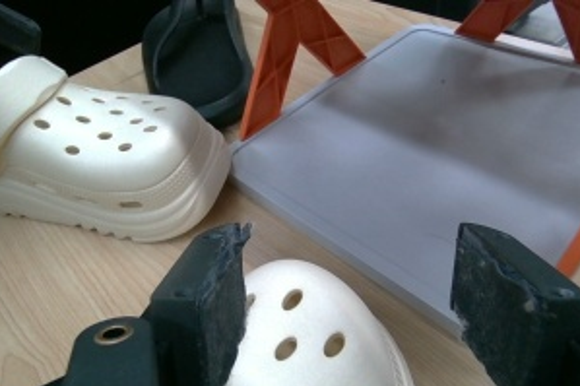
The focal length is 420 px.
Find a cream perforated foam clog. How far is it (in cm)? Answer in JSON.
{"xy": [61, 152], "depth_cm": 25.6}
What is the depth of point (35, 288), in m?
0.28
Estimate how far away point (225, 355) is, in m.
0.08
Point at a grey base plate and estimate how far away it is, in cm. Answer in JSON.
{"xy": [466, 130], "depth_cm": 30.0}
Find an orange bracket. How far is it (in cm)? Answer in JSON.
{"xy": [303, 24], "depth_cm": 31.3}
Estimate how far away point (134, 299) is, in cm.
25.7
